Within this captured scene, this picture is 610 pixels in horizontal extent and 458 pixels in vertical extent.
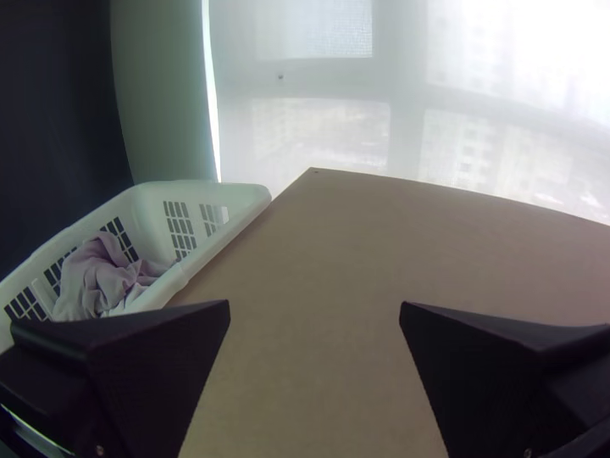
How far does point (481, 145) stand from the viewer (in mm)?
595

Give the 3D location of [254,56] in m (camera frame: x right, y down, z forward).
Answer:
(-0.136, -0.457, 0.671)

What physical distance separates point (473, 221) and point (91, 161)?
1.251m

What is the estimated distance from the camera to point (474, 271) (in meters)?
0.301

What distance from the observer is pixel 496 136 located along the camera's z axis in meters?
0.568

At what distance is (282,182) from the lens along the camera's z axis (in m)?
0.843

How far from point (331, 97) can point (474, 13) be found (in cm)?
41.8

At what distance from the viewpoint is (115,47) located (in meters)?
0.823

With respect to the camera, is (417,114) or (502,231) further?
(417,114)

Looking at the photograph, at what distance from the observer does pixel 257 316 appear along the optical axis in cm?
26.5

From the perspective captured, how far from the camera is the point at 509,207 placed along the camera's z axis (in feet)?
1.439

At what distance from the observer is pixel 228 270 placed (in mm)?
326

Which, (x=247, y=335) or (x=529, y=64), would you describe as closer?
(x=247, y=335)

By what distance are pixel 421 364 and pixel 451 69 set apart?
2.209 feet

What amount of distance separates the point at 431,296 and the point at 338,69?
57.4cm

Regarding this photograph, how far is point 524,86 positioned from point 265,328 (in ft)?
2.377

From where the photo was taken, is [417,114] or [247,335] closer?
[247,335]

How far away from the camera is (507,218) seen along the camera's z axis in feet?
1.325

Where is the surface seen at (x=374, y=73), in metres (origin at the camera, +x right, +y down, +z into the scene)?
(0.159, -0.365, 0.602)

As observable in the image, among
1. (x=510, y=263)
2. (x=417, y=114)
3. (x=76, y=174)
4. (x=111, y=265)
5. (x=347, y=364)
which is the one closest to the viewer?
(x=347, y=364)

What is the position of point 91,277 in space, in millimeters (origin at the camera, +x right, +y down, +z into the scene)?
(-400, 88, 433)

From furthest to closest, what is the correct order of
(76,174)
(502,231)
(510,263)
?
(76,174), (502,231), (510,263)

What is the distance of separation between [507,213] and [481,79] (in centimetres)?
33.5
